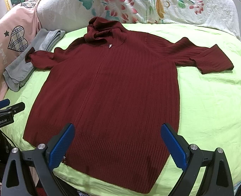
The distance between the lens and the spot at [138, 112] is 230mm.
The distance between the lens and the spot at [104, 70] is 338mm.
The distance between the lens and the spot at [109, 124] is 228mm.
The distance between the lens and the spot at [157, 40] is 380mm.
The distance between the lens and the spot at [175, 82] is 249mm.
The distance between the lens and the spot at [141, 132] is 201mm.
